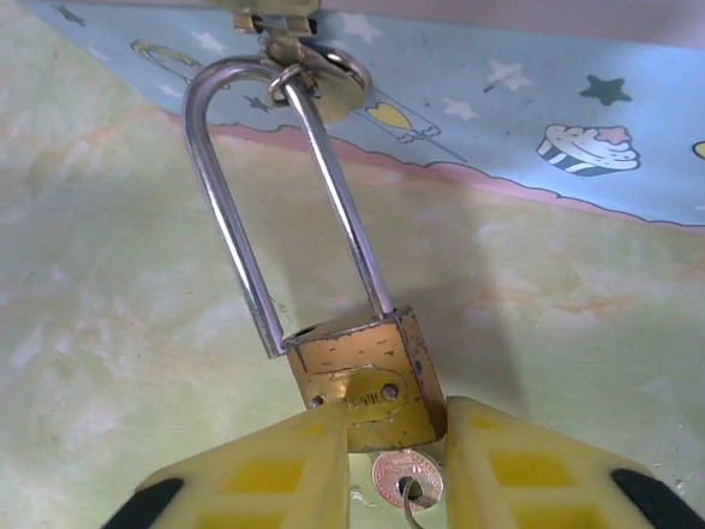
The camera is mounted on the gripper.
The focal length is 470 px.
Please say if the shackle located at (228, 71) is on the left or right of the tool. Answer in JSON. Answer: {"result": "left"}
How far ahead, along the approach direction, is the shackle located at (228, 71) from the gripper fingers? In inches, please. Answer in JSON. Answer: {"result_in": 0.8}
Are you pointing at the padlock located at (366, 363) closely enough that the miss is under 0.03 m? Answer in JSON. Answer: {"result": true}
